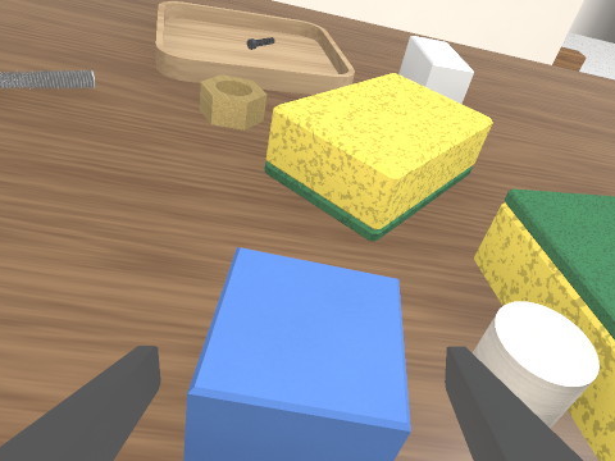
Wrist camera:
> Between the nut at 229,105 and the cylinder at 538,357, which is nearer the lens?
The cylinder, by the look of it.
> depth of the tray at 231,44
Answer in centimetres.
Approximately 37.1 centimetres.
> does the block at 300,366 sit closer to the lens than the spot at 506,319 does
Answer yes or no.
Yes.
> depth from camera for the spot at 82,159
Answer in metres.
Maybe 0.224 metres.
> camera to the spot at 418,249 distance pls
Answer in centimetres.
Roughly 21.7 centimetres.
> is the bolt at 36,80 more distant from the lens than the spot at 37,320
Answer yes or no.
Yes.
